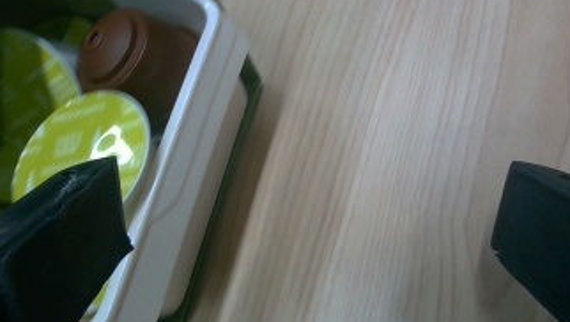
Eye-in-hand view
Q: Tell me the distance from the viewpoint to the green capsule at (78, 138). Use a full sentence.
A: The range from the camera to the green capsule at (78, 138) is 5.0 inches.
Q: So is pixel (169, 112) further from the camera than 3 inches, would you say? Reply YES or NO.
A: YES
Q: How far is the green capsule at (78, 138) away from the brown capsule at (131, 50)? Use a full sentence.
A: The straight-line distance between the green capsule at (78, 138) and the brown capsule at (131, 50) is 1.5 inches.
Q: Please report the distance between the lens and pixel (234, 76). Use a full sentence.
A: Relative to the camera, pixel (234, 76) sits at a depth of 6.0 inches.
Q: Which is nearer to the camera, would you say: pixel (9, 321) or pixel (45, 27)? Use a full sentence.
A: Between pixel (9, 321) and pixel (45, 27), the lens is nearest to pixel (9, 321).
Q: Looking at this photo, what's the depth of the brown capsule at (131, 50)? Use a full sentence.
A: The brown capsule at (131, 50) has a depth from the camera of 5.4 inches.
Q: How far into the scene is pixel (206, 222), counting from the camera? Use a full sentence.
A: The camera sees pixel (206, 222) at a depth of 7.3 inches.
